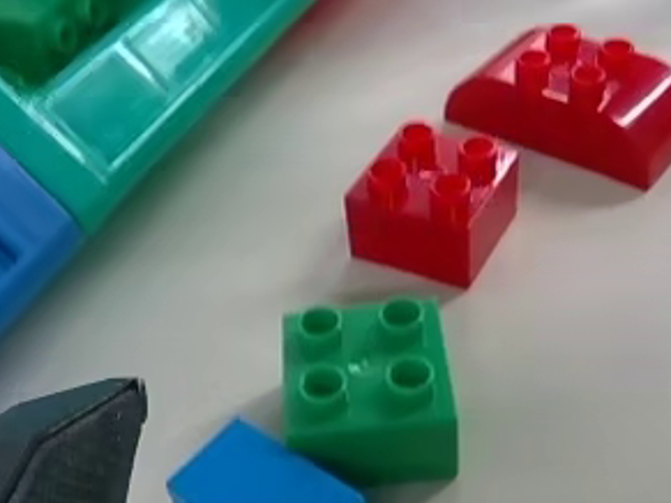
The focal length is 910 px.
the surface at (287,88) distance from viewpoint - 29 centimetres
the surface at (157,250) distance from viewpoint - 23 centimetres
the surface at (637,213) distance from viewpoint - 22 centimetres
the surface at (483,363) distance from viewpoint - 19 centimetres
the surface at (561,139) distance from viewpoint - 24 centimetres
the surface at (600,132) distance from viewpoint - 23 centimetres
